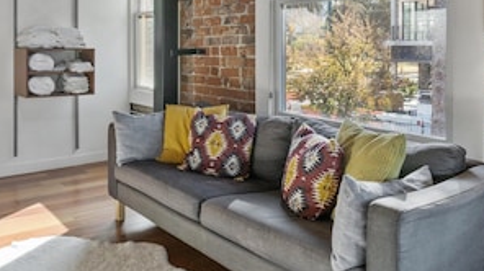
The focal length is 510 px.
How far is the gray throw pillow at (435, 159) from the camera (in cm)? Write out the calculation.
Endpoints: (405, 156), (467, 167)
True size ~ 27.6 cm
Size in the image = sqrt((467 - 405)**2 + (167 - 156)**2) = 63 px
Depth = focal length * true size / size in the image = 510 * 27.6 / 63 = 223.4 cm
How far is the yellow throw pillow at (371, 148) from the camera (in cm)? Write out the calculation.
Endpoints: (337, 142), (407, 142)
True size ~ 31.2 cm
Size in the image = 407 - 337 = 70 px
Depth = focal length * true size / size in the image = 510 * 31.2 / 70 = 227.3 cm
